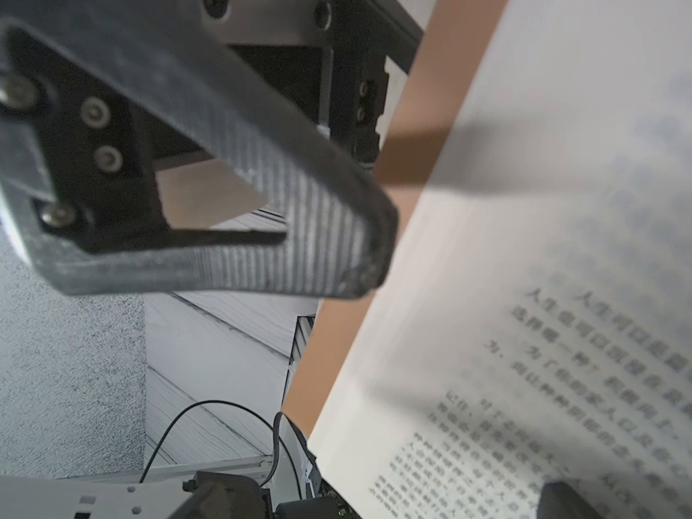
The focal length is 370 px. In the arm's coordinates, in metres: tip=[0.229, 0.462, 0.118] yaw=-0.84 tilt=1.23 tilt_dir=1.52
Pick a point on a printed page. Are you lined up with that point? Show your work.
Printed page: pixel (642, 313)
Where the gripper would land if it went straight down: (459, 471)
Error right in the image ≈ 0.053 m
Error up in the image ≈ 0.035 m
Image right, in the arm's axes = (cos(yaw), sin(yaw)) = (cos(-0.84), sin(-0.84)) = (0.667, -0.745)
Image up, in the arm's axes = (-sin(yaw), cos(yaw)) = (0.745, 0.667)
Move = error right × image right + error up × image up = 0.053 × (0.667, -0.745) + 0.035 × (0.745, 0.667) = (0.061, -0.016) m
Goal = tip + move = (0.229, 0.462) + (0.061, -0.016) = (0.290, 0.446) m
Distance to move = √(0.061² + (-0.016)²) = 0.063 m
Lined up (within 0.02 m)? 0.063 ≥ 0.02, so no
